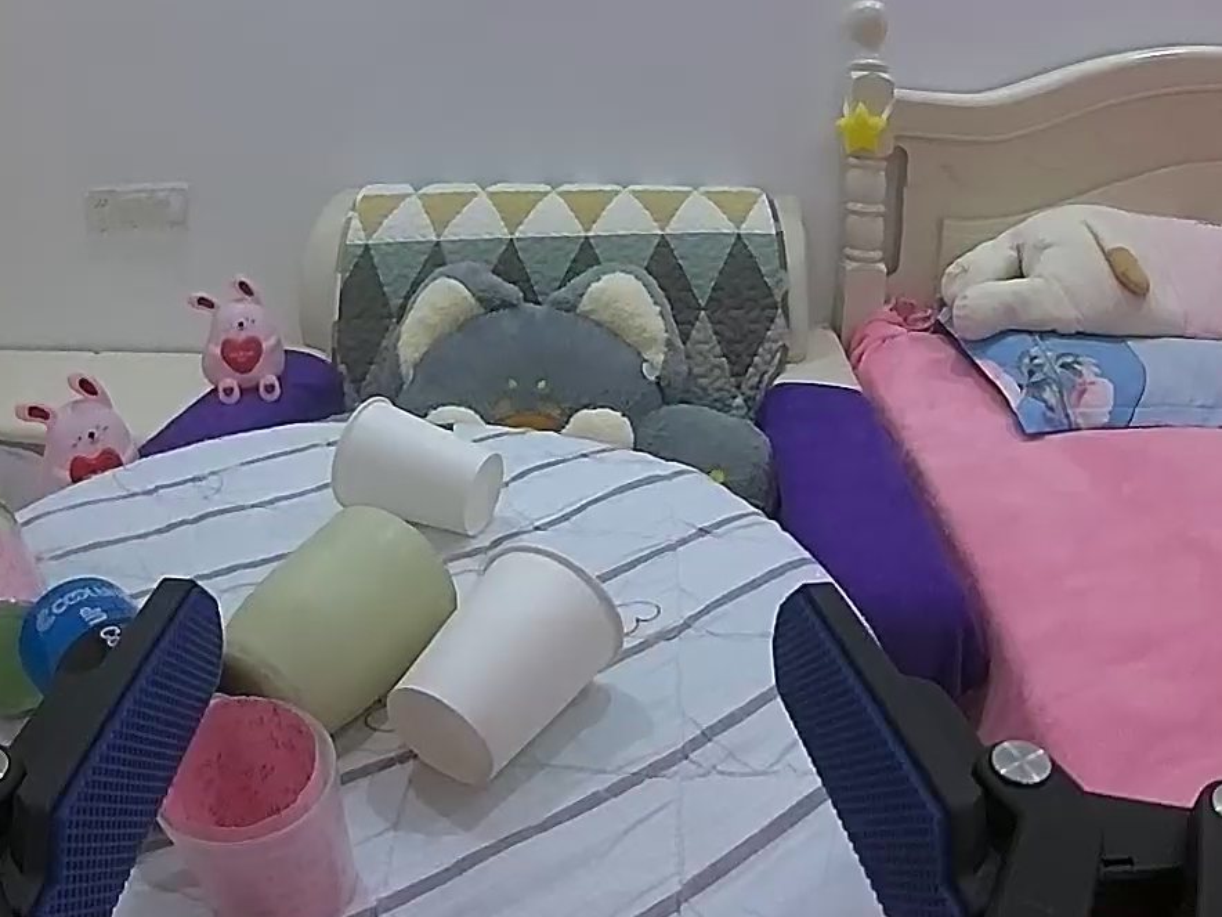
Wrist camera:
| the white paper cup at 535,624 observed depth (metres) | 0.33 |
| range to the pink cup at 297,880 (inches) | 9 |
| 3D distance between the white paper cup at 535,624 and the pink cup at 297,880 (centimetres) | 14 |
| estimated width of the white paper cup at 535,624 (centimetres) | 6 |
